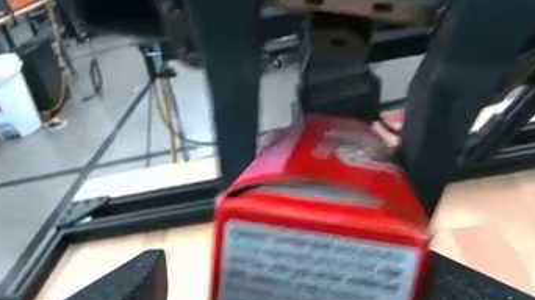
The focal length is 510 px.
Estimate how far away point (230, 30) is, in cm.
12.6
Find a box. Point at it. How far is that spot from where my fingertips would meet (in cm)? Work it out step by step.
Where the fingertips would meet: pixel (290, 271), depth ≈ 11.0 cm
Box: pixel (321, 219), depth ≈ 9.8 cm
Forward = object depth - fingertip depth = 9.8 - 11.0 = -1.2 cm
Right of the fingertips ≈ 0.5 cm
Down from the fingertips ≈ -1.2 cm
Total distance = √(forward² + right² + down²) = √((-1.2)² + 0.5² + (-1.2)²) = 1.8 cm
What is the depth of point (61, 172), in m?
3.19
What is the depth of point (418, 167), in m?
0.12
